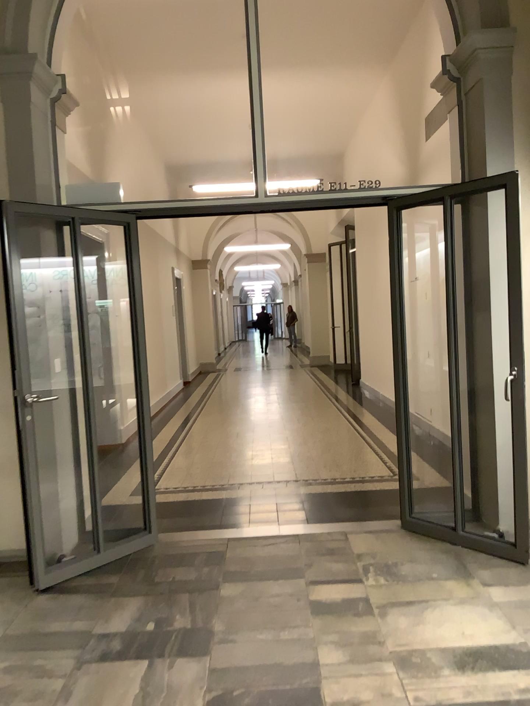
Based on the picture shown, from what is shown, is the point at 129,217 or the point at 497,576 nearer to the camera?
the point at 497,576

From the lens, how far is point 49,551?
139 inches

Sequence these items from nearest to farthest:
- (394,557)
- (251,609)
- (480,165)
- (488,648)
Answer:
(488,648) → (251,609) → (394,557) → (480,165)

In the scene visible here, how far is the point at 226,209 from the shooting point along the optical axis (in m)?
3.79

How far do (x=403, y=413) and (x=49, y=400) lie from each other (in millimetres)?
2228

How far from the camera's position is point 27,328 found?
3350mm

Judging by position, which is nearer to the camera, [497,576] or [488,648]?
[488,648]

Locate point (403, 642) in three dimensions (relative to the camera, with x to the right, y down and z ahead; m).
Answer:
(0.59, 1.25, 2.53)

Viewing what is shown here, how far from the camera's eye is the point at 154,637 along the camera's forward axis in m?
2.69

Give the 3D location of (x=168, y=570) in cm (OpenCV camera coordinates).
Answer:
(-56, 126, 336)

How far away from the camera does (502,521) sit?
360 cm

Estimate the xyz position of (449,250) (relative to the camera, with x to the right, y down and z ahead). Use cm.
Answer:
(107, -58, 342)

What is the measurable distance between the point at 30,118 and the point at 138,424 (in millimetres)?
1983

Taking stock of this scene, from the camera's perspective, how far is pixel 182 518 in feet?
13.8

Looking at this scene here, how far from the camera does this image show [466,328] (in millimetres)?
3590

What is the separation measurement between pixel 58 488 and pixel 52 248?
1487 millimetres

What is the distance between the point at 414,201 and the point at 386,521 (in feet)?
6.79

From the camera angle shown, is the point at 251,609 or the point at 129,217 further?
the point at 129,217

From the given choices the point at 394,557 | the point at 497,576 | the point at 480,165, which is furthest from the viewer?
the point at 480,165

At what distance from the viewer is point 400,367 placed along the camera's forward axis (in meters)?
3.81

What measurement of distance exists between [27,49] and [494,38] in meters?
2.80

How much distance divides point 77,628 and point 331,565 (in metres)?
1.37

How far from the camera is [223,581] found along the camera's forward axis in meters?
3.18
